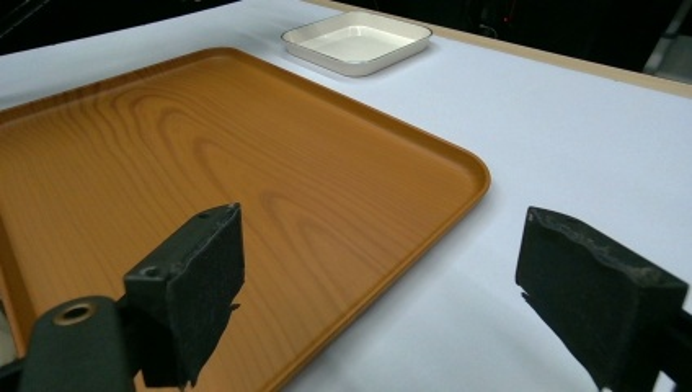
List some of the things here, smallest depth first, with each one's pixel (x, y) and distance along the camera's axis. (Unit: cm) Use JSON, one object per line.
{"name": "brown wooden tray", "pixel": [338, 196], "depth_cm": 24.3}
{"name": "white rectangular tray", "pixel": [351, 43], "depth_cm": 45.7}

